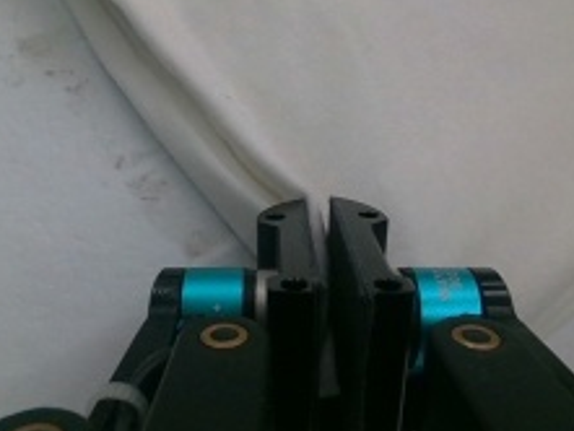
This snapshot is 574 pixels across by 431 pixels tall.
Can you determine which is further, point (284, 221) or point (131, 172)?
point (131, 172)

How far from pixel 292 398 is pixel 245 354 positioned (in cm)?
1.7

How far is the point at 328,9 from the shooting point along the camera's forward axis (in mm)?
153

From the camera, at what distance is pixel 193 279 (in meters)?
0.08

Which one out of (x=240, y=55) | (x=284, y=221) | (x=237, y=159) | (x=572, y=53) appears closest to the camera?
(x=284, y=221)

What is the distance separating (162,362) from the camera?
72 millimetres

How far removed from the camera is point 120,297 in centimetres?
10.8

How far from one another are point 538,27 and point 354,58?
0.06 m

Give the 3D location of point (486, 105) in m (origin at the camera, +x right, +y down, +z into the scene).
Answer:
(0.049, -0.027, 0.141)

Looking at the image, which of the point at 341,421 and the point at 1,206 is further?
the point at 1,206

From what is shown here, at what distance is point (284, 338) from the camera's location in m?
0.08

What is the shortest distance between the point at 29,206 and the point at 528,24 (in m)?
0.14

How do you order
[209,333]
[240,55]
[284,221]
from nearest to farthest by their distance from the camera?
[209,333]
[284,221]
[240,55]

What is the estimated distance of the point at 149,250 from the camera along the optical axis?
0.373ft

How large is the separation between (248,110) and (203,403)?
0.249 ft

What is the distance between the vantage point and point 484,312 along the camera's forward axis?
0.08 m

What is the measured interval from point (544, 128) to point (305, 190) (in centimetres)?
6.9

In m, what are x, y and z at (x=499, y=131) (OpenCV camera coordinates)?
(0.050, -0.020, 0.135)

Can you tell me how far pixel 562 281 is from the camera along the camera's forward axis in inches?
4.25

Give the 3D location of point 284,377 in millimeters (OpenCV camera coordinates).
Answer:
(0, 23, 79)

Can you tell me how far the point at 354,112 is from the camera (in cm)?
13.0

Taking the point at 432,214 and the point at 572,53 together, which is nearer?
the point at 432,214

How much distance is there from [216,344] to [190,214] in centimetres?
5.2
